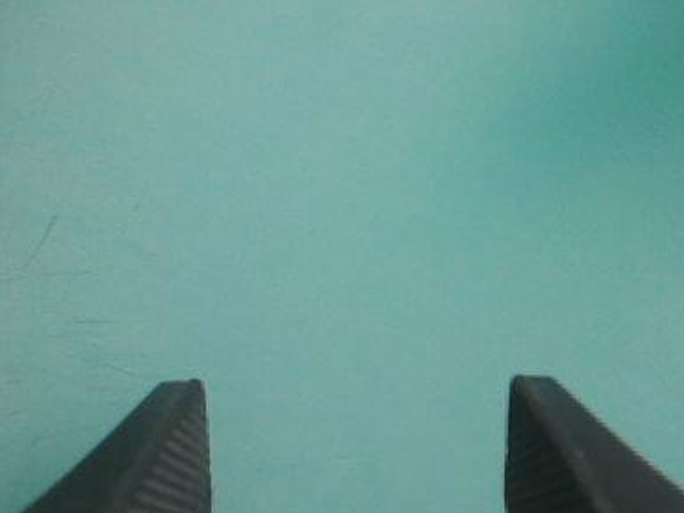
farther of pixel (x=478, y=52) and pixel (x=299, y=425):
pixel (x=478, y=52)
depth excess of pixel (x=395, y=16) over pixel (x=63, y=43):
6.2 centimeters
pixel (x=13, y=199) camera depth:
38.0 centimeters
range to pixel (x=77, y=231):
38.6 centimeters
